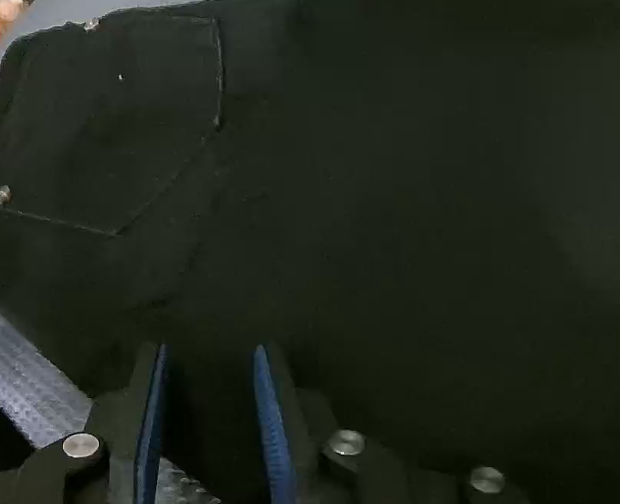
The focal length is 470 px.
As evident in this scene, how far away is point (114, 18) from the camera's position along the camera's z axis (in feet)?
0.718

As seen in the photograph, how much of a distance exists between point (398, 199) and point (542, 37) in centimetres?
8.0

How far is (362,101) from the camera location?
0.506 ft

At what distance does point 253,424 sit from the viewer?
0.121m

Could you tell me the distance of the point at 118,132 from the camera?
0.632 feet

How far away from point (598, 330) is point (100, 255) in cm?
16.9

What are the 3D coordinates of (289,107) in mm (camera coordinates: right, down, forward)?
(-6, -52, 165)

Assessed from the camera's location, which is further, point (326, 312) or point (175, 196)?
point (175, 196)

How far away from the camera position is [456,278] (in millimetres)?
121

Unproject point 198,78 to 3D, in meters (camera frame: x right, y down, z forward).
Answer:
(-0.045, -0.073, 0.185)

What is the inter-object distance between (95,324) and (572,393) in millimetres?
153

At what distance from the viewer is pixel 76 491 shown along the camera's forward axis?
0.065 meters

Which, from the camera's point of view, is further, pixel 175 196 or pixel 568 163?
pixel 175 196

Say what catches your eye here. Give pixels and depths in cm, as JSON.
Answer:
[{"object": "pants", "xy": [401, 189], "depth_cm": 13.7}]

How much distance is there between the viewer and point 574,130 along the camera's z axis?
122 millimetres

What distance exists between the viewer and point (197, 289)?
14.7 centimetres

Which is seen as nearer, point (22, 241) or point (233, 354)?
point (233, 354)

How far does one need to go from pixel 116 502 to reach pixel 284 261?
89mm
